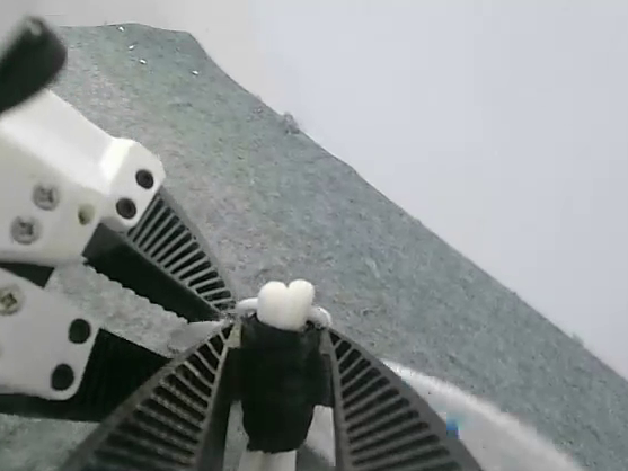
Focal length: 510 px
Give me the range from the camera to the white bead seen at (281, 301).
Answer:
Its depth is about 12.2 centimeters.
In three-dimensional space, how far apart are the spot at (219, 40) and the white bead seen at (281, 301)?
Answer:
Best guess: 64.8 centimeters.
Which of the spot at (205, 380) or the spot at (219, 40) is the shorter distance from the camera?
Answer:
Looks like the spot at (205, 380).
